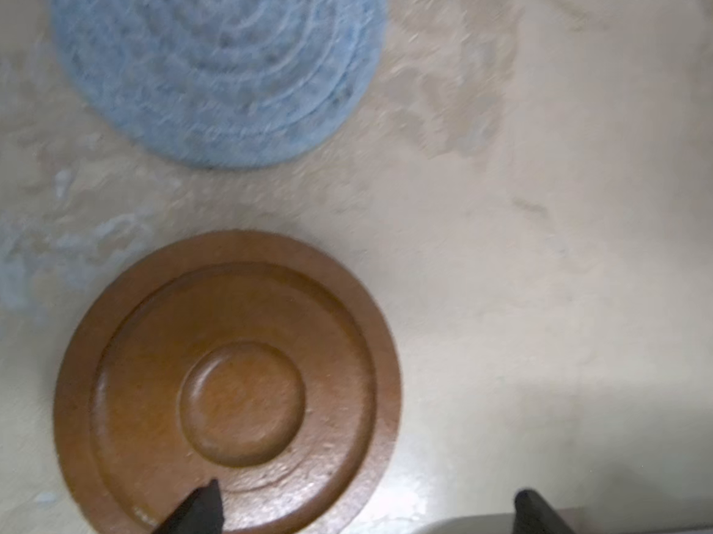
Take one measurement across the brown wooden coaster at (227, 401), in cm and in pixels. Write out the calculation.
Physical size ≈ 11.0 cm
Edge pixels: (64, 355), (392, 447)
Apparent size = √((392 - 64)² + (447 - 355)²) = 341 px
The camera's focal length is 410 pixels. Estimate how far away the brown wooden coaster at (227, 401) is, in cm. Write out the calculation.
Distance = focal length × physical size / apparent size = 410 × 11.0 / 341 = 13.2 cm
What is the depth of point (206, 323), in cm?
13.4
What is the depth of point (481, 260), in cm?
16.7
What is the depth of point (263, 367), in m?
0.142
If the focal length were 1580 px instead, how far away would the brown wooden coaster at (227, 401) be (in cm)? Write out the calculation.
Distance = focal length × physical size / apparent size = 1580 × 11.0 / 341 = 51.0 cm
